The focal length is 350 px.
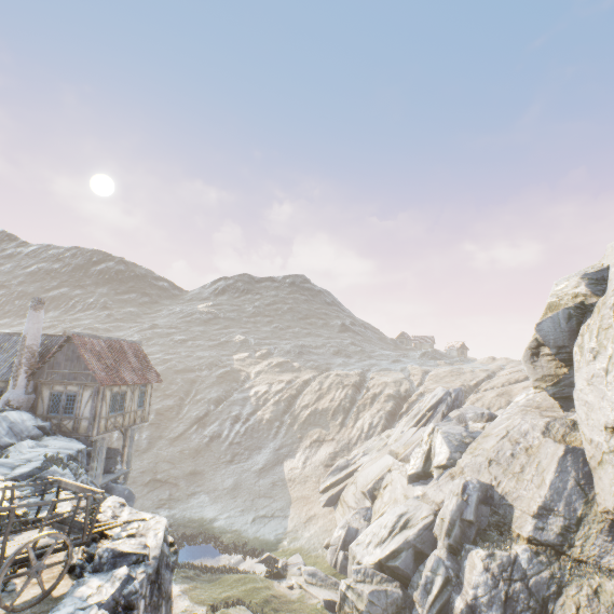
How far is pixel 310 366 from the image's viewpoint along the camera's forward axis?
69.8 metres

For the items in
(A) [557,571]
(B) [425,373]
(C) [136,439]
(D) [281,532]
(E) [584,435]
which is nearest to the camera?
(A) [557,571]

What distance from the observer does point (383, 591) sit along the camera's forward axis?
1684 cm

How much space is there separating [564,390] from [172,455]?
39.9 m

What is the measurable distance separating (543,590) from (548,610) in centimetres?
64

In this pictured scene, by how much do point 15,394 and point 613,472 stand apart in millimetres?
30480

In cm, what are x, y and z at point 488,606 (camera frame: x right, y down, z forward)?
(816, 1352, 1506)

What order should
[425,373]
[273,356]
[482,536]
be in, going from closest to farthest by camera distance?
[482,536] → [425,373] → [273,356]

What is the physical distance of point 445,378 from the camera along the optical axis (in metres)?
56.4

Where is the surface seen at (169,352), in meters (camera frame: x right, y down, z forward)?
(-28.62, 9.78, 73.23)

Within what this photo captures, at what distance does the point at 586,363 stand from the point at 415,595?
14914 mm

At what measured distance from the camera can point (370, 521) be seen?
26.0 meters

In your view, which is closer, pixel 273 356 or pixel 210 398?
pixel 210 398

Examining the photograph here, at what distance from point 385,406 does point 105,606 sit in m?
45.2

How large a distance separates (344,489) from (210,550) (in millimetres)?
12768

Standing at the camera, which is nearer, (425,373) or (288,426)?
(288,426)

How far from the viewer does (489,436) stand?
2397 cm

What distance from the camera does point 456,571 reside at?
17.5 meters

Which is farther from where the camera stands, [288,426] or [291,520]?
[288,426]

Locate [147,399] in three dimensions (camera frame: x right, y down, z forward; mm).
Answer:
(-12043, 7125, 26429)

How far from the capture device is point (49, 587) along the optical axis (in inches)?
257

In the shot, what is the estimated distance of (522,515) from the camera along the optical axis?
56.0 feet

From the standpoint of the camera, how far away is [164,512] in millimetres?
31884
